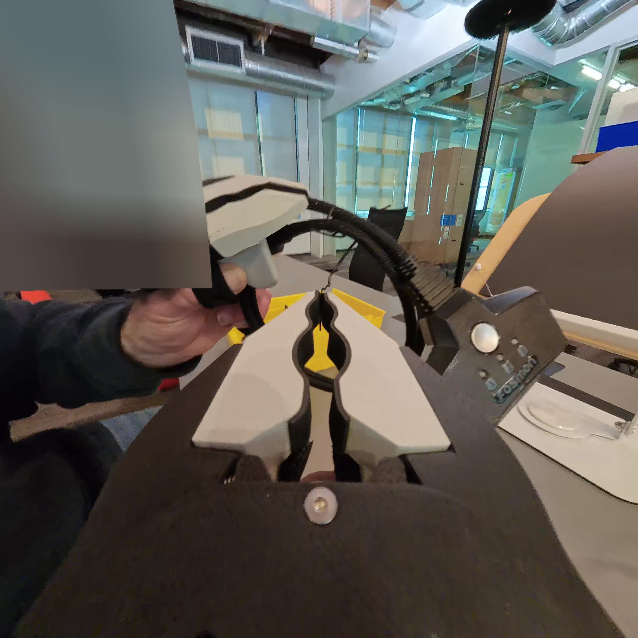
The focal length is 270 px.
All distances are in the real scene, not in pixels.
<question>What is the distance between point (380, 377) and point (488, 98), measured point to point?</question>
<answer>approx 216.4 cm</answer>
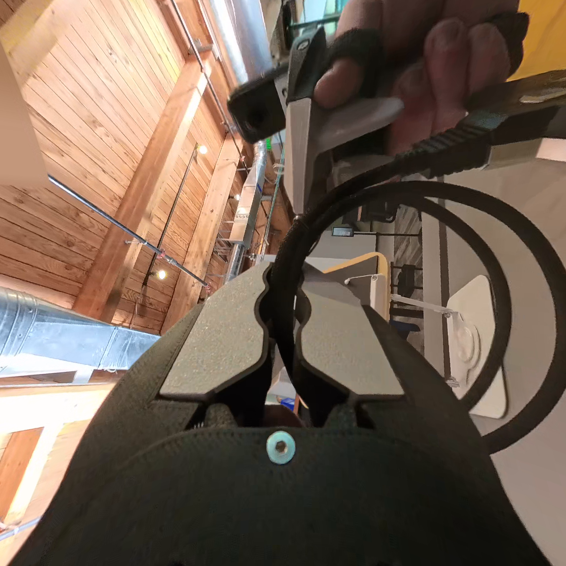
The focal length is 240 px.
<question>What is the distance between point (522, 362) and point (182, 197), measured point to point?</question>
<answer>approx 405.3 cm</answer>
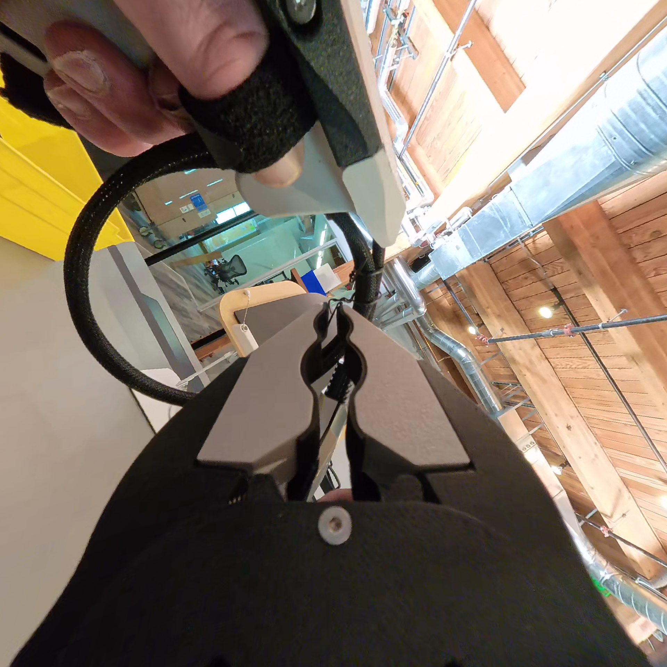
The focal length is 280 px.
<question>What is the distance between point (559, 204) and point (116, 200), measured point to point?</question>
<answer>approx 210.2 cm</answer>
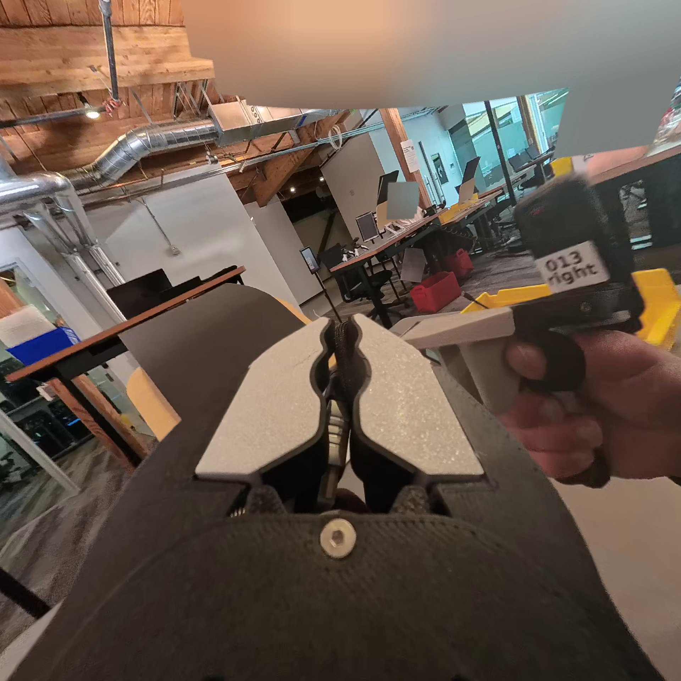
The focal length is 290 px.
<question>What is the distance between point (521, 389) and point (24, 180), measured point to point?</question>
<answer>approx 350.7 cm</answer>
